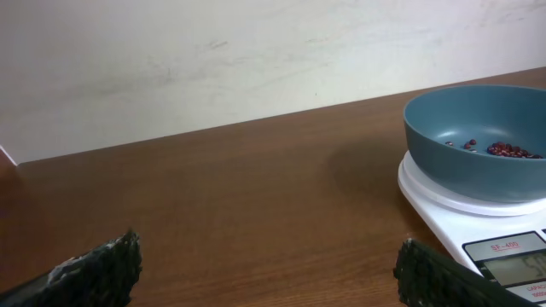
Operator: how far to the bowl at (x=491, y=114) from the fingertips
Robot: about 0.376 m
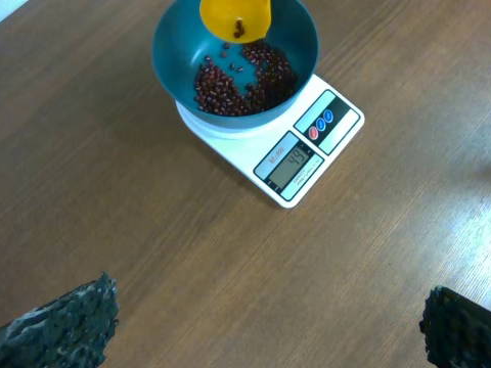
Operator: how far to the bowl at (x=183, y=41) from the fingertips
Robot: about 0.357 m
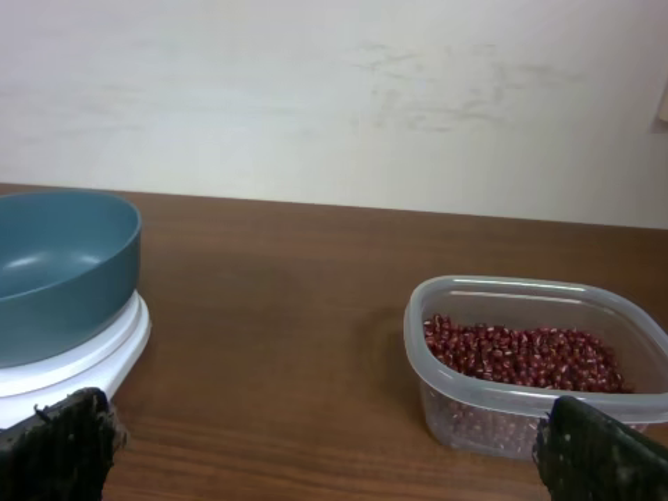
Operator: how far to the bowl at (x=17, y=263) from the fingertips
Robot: about 0.384 m
